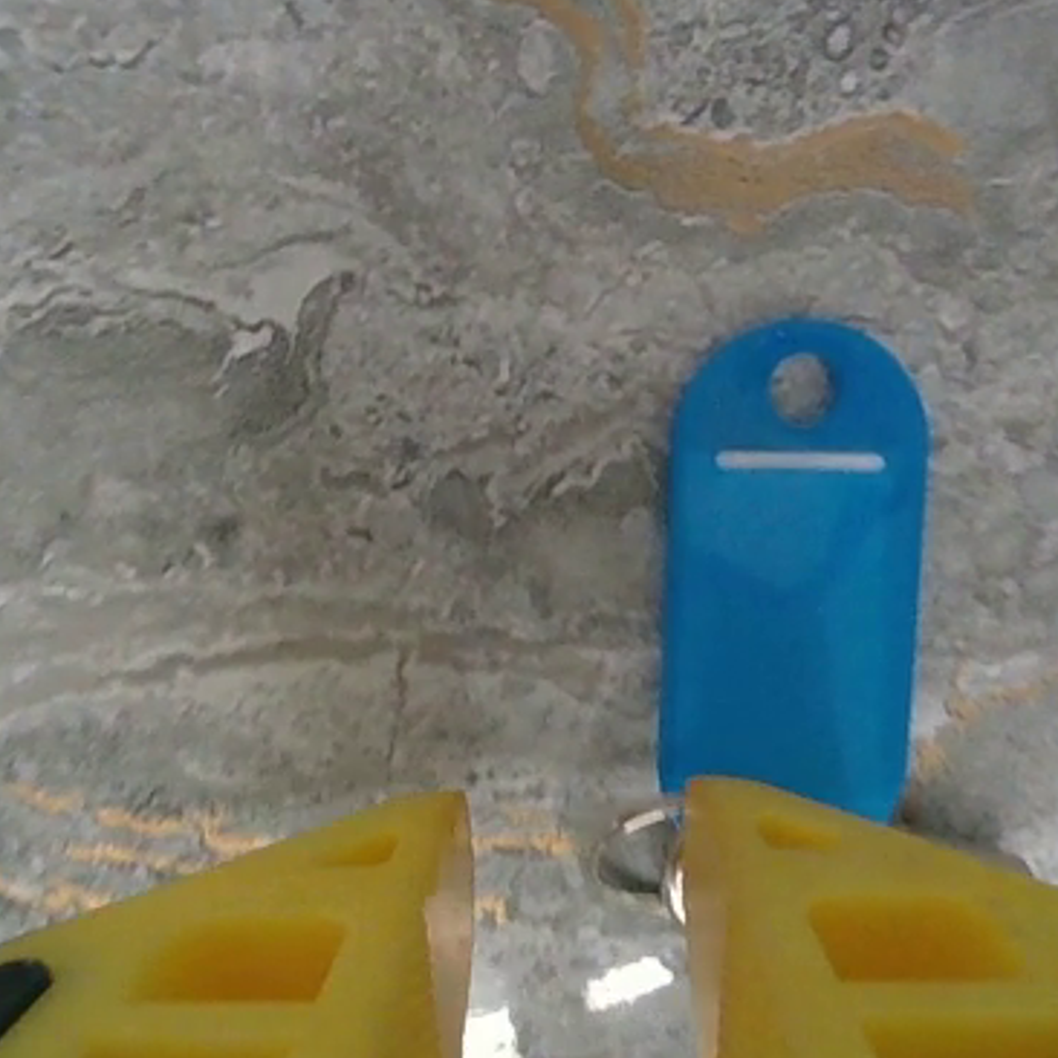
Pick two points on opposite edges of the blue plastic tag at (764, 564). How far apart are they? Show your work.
Physical size ~ 2.3 cm
Edge pixels: (666, 558), (920, 574)
Size in the image = sqrt((920 - 666)**2 + (574 - 558)**2) = 255 px
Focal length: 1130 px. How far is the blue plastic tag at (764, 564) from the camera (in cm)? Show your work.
Distance from the camera = focal length * physical size / size in the image = 1130 * 2.3 / 255 = 10.2 cm
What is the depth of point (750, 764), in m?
0.102
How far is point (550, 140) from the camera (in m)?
0.091
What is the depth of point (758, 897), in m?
0.071
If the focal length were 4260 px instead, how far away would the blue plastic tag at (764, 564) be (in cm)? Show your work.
Distance from the camera = focal length * physical size / size in the image = 4260 * 2.3 / 255 = 38.4 cm
